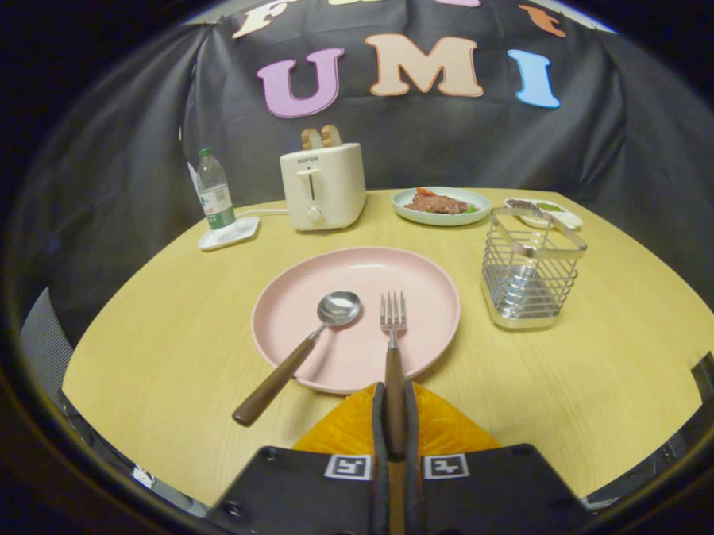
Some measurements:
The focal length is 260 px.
**Question:** Of the desk @ (583, 384) and the pink plate @ (360, 265), which sits deeper in the scene?
**Answer:** pink plate

**Question:** From this vantage point, how far off is the spoon @ (305, 348) in metres? A rough figure will do. Leave out the unit.
**Answer:** 0.20

**Question:** Tell me the distance from the viewpoint to pixel (498, 298). Use metres. A rough figure will do. Leave out the unit.
**Answer:** 0.22

**Question:** By how much does the camera's distance to pixel (361, 97) exceed its distance to pixel (341, 369) in metres? A rough figure will do. Leave out the unit.
**Answer:** 0.45

**Question:** How far into the scene is pixel (607, 305), counting from the camera in metres? A rough figure will do. Leave out the unit.
**Answer:** 0.21

